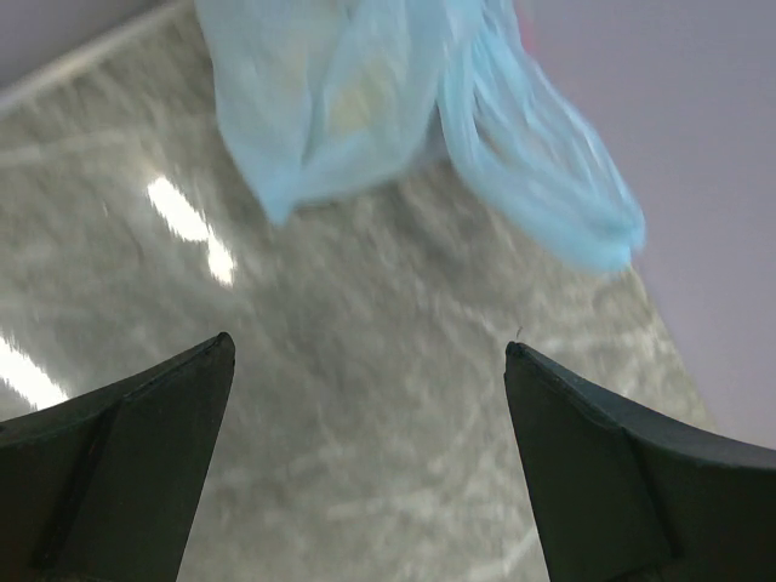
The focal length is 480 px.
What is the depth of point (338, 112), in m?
0.202
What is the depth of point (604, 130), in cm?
37.0
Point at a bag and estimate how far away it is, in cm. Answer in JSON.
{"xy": [332, 87], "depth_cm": 19.8}
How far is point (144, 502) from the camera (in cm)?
9.8
